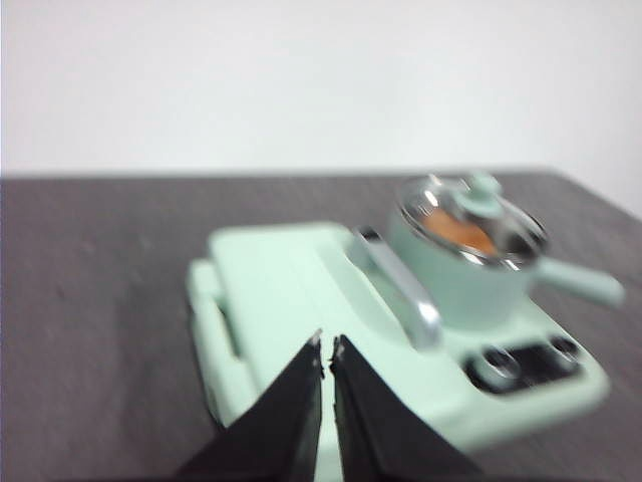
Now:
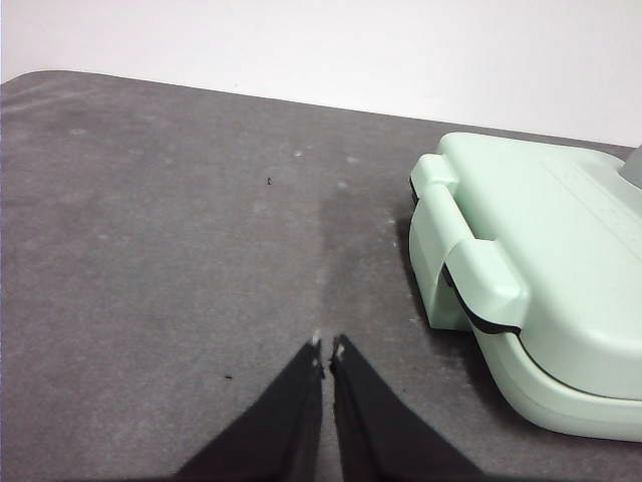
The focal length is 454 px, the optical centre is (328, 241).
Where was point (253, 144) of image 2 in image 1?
[38, 247]
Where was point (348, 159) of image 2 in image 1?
[141, 243]
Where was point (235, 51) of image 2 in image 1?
[2, 137]
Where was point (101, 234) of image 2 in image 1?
out of view
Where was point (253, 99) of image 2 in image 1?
[34, 182]
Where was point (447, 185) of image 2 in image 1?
[214, 296]
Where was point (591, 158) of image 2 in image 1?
[327, 238]
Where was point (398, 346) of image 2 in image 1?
[190, 449]
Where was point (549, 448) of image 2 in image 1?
out of view
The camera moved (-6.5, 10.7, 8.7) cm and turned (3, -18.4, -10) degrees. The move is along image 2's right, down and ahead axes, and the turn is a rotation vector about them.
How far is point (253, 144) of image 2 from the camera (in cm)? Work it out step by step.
Same point in image 1: (38, 247)
Lens distortion: small
Without the rotation = (38, 247) rotated by (-3, 18.4, 10) degrees = (214, 236)
Parallax in y = 236 - 144 = 92 px
Pixels from centre = 236 - 241 = -5 px
Depth = (focal length × move down - pixels from centre × move ahead) / parallax = (454 × 10.7 - (-5) × 8.7) / 92 = (4857.8 - (-43.5)) / 92 = 4901.3 / 92 = 53.3 cm
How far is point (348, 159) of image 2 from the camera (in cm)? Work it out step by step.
Same point in image 1: (141, 243)
Lens distortion: small
Without the rotation = (141, 243) rotated by (-3, 18.4, 10) degrees = (296, 248)
Parallax in y = 248 - 159 = 89 px
Pixels from centre = 248 - 241 = 7 px
Depth = (focal length × move down - pixels from centre × move ahead) / parallax = (454 × 10.7 - 7 × 8.7) / 89 = (4857.8 - 60.9) / 89 = 4796.9 / 89 = 53.9 cm
